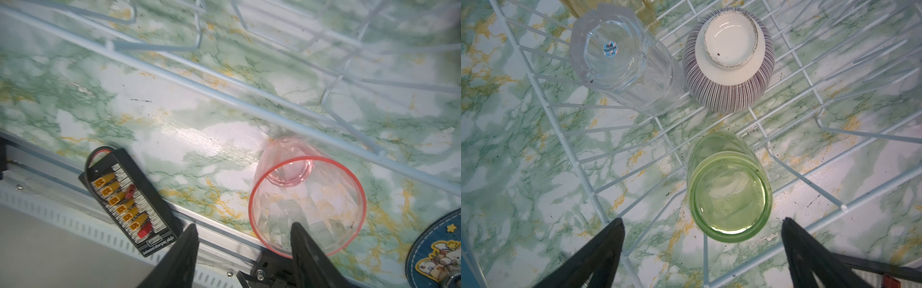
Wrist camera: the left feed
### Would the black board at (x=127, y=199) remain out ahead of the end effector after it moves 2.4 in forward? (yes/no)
yes

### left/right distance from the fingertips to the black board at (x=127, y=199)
0.153 m to the left

